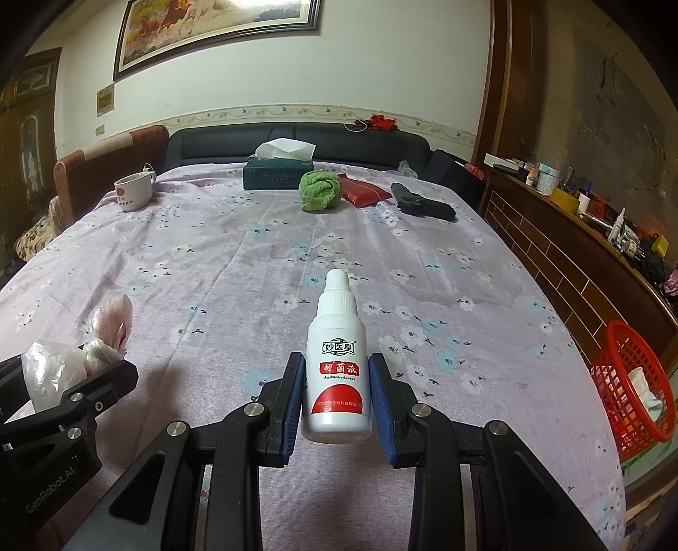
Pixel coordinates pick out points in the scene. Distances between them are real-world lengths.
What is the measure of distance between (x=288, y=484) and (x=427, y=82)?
1.962 metres

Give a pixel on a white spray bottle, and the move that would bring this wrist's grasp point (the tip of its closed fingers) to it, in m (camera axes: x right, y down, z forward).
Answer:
(337,364), offset (0.000, -0.007, -0.023)

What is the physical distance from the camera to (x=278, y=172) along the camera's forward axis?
0.471 m

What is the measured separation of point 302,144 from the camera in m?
0.478

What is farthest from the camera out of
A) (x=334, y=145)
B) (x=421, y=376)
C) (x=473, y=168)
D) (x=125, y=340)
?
(x=334, y=145)

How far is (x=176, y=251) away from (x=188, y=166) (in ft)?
1.744

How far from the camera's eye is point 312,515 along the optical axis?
0.330 feet

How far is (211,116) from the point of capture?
4.693ft

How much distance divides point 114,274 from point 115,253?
0.063m

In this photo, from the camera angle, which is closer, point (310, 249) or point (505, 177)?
point (310, 249)

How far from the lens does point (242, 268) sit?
0.269m

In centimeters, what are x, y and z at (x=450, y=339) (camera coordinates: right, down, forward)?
(10.4, 4.2, 21.4)

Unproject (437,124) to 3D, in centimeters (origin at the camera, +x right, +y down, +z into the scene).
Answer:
(69.1, -112.8, 137.8)

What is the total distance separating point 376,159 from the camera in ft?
4.464

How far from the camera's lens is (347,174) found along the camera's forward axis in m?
0.586

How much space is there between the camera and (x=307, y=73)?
1259 mm

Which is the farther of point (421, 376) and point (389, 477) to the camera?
point (421, 376)

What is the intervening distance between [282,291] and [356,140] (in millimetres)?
1413
